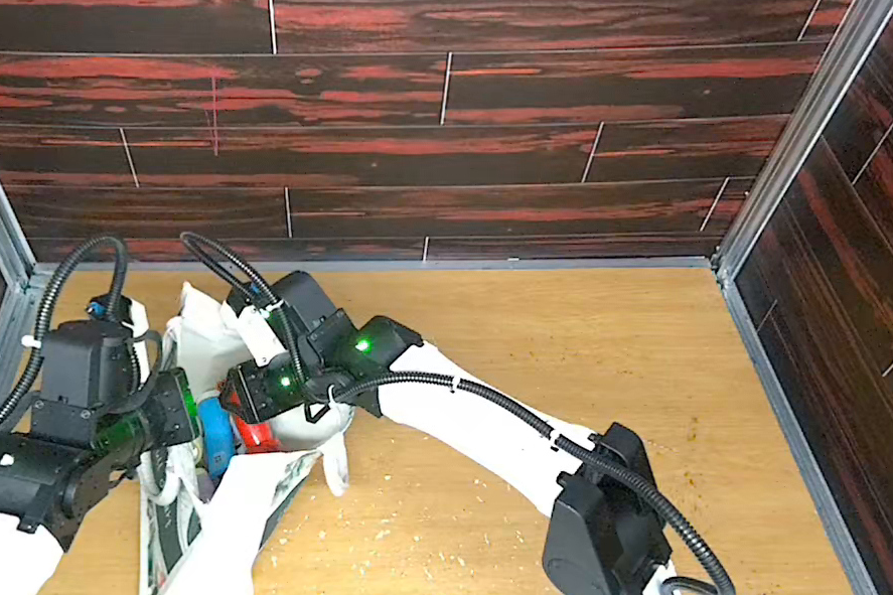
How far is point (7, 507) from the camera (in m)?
0.481
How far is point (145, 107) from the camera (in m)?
1.000
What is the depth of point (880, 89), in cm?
90.7
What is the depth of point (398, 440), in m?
1.010
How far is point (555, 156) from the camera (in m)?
1.068
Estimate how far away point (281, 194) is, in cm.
112.8
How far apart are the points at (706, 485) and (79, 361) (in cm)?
82.5
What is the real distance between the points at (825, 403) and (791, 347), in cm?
10.8
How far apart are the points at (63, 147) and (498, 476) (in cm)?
79.3
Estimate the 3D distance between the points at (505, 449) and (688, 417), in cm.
59.1
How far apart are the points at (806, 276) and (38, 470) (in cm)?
103.8
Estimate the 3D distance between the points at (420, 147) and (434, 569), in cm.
56.8
